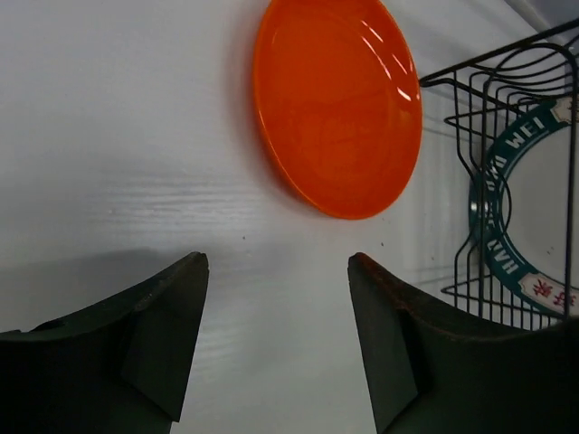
> Depth comparison between the surface at (x=110, y=129) and the surface at (x=438, y=148): which is farther?
The surface at (x=438, y=148)
> Distance from the surface at (x=412, y=322) to the surface at (x=229, y=23)? Answer in inches. No need to be exact.
Roughly 7 inches
> The surface at (x=93, y=98) and the surface at (x=229, y=23): which of them is farther from the lens?
The surface at (x=229, y=23)
> I'd like the distance from the camera to the surface at (x=249, y=201). Answer in inches. No need to be exact.
Roughly 8 inches
